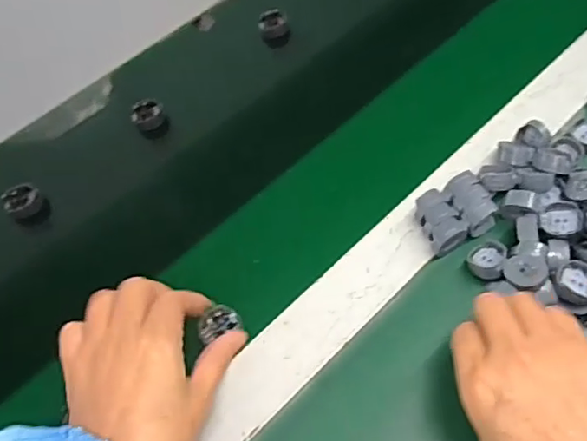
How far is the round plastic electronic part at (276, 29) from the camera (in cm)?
56.4
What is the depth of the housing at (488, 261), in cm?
39.6
